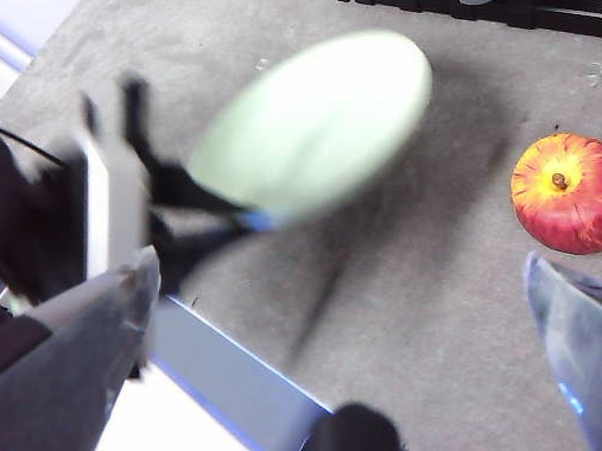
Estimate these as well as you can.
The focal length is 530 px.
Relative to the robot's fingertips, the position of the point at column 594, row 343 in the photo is lower.
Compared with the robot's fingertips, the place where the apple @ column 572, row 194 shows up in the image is higher.
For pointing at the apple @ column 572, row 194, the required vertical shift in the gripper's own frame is down.
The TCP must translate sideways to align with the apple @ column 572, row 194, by 131 millimetres to the right.
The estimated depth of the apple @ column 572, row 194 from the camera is 309 millimetres.
